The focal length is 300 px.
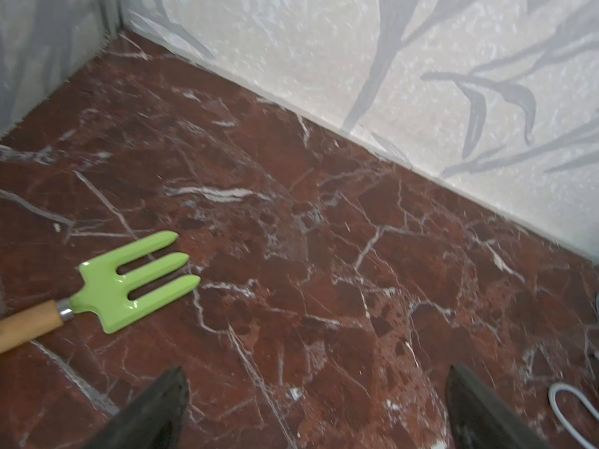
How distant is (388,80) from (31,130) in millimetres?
451

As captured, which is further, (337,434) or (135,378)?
(337,434)

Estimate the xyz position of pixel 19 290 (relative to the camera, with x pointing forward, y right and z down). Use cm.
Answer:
(27.5, -24.2, 5.3)

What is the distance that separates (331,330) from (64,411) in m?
0.243

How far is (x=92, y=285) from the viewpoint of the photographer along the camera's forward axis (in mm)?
287

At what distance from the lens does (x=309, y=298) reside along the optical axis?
35.5cm

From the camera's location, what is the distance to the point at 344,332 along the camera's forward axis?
1.152 feet

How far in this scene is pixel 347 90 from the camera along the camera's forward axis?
46.9 cm

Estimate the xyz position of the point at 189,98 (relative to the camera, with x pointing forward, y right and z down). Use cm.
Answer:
(42.5, -15.4, -16.8)

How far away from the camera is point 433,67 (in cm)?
40.9

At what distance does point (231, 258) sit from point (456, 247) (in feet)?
1.149

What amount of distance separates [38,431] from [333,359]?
25.2 cm

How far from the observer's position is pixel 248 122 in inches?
17.33

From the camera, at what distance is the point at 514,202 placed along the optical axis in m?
0.561

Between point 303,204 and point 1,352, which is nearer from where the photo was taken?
point 1,352

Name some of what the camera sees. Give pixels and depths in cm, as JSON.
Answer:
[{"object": "green garden fork", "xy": [121, 288], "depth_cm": 29.4}]

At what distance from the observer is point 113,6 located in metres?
0.424

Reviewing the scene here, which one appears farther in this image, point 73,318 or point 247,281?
point 247,281
